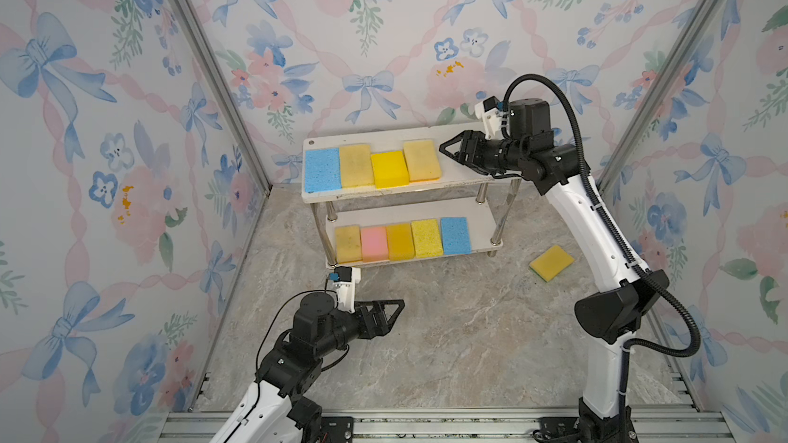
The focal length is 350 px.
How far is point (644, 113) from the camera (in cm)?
101.1
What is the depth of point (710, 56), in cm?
82.5
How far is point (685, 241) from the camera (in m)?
0.897
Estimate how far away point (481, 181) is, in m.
0.773
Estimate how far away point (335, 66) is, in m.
0.945
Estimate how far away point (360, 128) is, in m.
1.079
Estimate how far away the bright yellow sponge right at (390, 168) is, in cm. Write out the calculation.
Opposite edges: (373, 171), (408, 166)
True size ≈ 7.4 cm
Apparent size = √((408 - 373)² + (171 - 166)²) = 35 px
Depth = focal length · true size / apparent size = 350 · 7.4 / 35 = 74.0 cm
